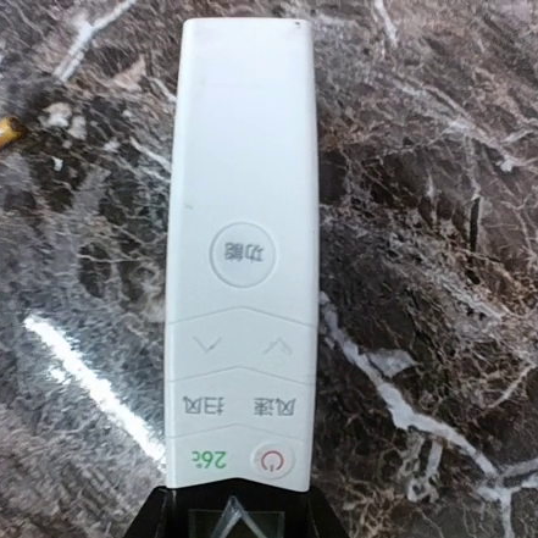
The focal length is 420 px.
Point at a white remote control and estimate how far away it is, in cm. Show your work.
Pixel: (242, 292)
Opposite edges: (167, 251), (317, 255)
Size in pixels = √((317 - 167)² + (255 - 251)²) = 150 px
Physical size ≈ 2.8 cm
Distance = focal length · physical size / size in pixels = 420 · 2.8 / 150 = 7.8 cm
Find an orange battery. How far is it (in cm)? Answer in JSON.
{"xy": [6, 131], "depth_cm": 14.9}
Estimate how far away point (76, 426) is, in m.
0.143
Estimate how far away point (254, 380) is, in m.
0.075
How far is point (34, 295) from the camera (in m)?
0.150
